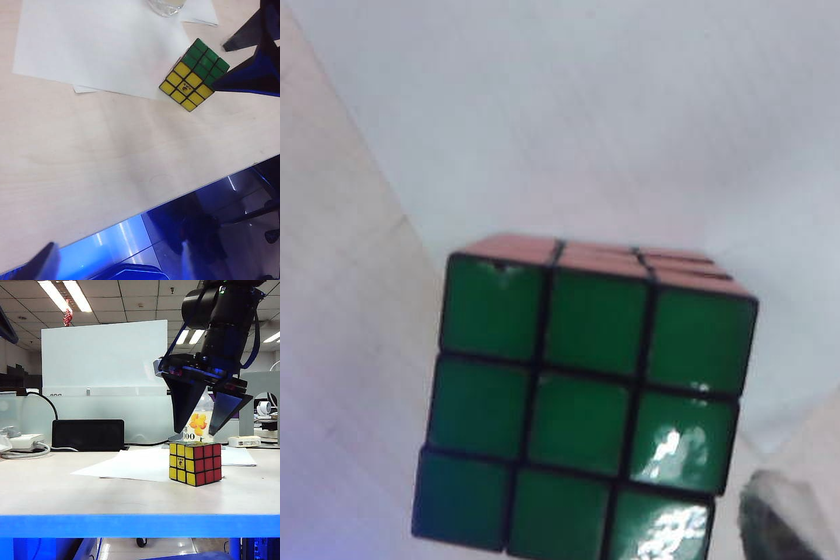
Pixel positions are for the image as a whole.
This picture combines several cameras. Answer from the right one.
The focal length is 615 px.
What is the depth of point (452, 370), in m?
0.119
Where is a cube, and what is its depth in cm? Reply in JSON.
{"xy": [587, 425], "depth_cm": 11.8}
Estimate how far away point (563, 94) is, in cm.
16.7
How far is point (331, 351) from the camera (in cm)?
18.2
